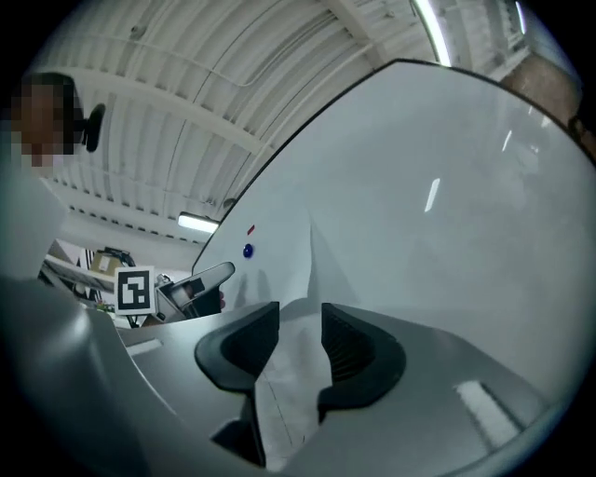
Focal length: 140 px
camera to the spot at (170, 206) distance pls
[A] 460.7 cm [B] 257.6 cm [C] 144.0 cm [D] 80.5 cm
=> C
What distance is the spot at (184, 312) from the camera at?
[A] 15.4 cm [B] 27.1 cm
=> A
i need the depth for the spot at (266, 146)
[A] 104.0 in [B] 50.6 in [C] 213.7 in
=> B
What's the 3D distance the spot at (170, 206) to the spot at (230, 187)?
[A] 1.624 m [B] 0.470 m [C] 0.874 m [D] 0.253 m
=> C
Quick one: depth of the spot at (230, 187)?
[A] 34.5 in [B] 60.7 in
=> B
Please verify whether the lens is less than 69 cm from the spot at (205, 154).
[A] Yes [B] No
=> B
